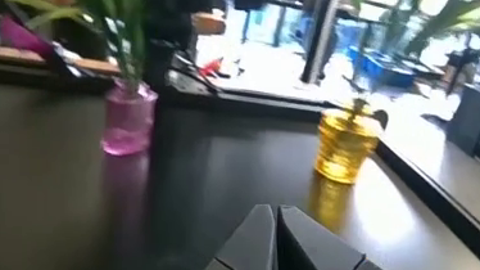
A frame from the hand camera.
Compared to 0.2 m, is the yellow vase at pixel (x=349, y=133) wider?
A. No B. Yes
A. No
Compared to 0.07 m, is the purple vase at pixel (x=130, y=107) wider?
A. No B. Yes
A. No
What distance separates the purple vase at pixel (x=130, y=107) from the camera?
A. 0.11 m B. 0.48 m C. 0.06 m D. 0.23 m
B. 0.48 m
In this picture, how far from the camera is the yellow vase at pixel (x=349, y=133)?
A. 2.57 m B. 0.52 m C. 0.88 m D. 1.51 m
B. 0.52 m
